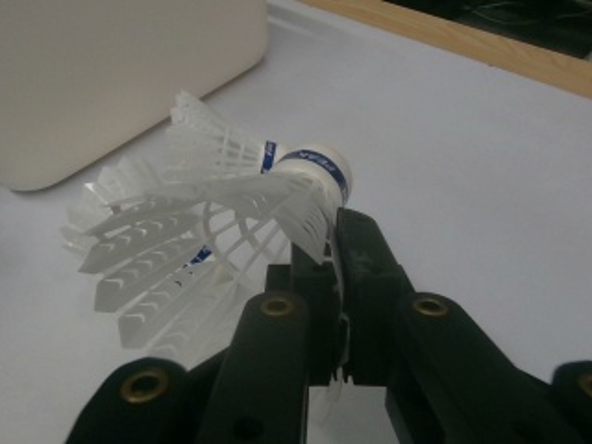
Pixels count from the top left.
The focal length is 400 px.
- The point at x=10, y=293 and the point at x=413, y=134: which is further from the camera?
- The point at x=413, y=134
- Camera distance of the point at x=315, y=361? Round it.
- Around 3 inches
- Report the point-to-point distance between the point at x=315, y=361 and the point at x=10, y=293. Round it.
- Around 8 inches
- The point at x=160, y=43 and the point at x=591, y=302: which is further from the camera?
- The point at x=160, y=43
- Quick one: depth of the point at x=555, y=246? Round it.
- Around 9 inches
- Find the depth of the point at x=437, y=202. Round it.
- Around 10 inches
